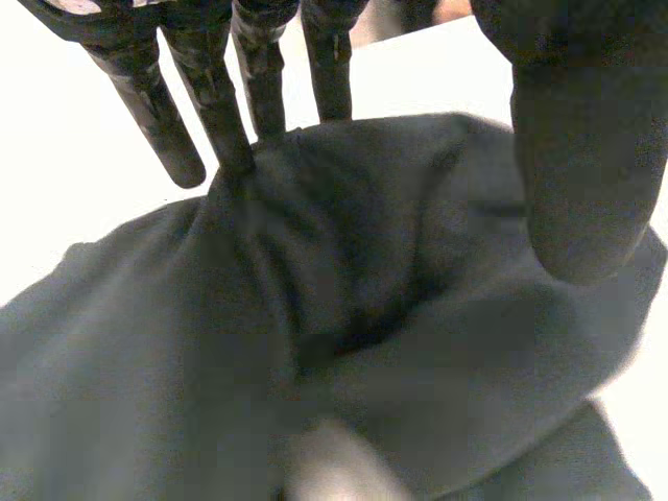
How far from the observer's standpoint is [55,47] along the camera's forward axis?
2.303ft

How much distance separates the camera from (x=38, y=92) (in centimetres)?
68.2

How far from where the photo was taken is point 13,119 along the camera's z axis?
25.76 inches

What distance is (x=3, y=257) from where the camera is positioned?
0.59 meters

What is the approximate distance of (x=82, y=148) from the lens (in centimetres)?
74.3

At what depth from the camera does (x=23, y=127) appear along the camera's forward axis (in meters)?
0.67
